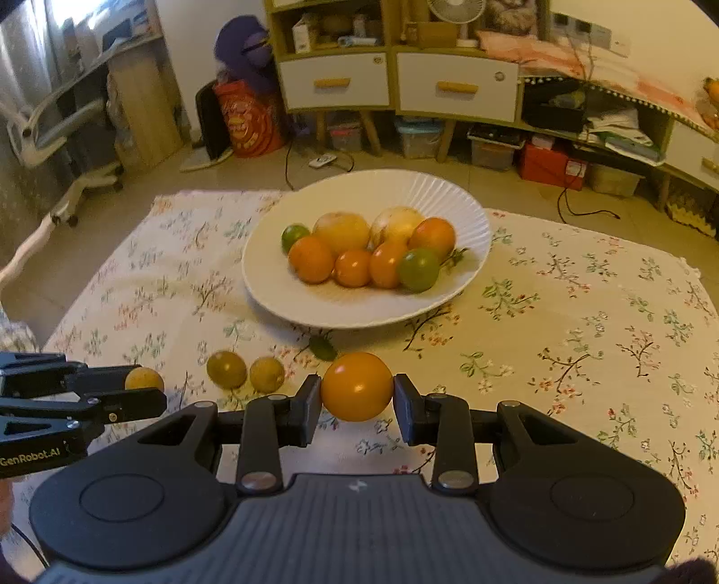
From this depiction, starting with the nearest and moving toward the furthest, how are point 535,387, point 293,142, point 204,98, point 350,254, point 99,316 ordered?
1. point 535,387
2. point 350,254
3. point 99,316
4. point 204,98
5. point 293,142

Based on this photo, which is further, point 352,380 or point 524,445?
point 352,380

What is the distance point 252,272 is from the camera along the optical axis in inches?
10.38

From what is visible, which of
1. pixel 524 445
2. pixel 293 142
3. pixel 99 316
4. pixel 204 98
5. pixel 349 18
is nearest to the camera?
pixel 524 445

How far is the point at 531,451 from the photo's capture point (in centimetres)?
6.0

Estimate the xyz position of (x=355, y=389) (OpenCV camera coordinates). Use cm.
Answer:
(0.0, 3.5, 13.5)

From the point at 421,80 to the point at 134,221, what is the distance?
46.07 inches

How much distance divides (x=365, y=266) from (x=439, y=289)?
0.211 ft

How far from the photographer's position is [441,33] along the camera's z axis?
70.1cm

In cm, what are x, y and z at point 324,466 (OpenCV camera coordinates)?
(-2.0, 10.1, 19.3)

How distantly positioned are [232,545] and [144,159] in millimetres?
1877

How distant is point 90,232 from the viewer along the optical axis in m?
1.131

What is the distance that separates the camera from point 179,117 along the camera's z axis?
146.3 centimetres

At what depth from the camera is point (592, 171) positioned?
851 millimetres

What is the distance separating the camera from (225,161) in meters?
1.262

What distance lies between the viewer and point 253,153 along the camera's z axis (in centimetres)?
122.8

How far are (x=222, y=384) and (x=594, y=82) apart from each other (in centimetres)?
110.3

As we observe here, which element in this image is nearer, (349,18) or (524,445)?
(524,445)

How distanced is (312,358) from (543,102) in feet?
3.198

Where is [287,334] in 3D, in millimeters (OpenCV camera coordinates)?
(-56, 23, 267)

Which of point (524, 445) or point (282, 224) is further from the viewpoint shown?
point (282, 224)

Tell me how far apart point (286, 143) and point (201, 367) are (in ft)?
4.103

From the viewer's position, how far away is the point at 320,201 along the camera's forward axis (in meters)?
0.333
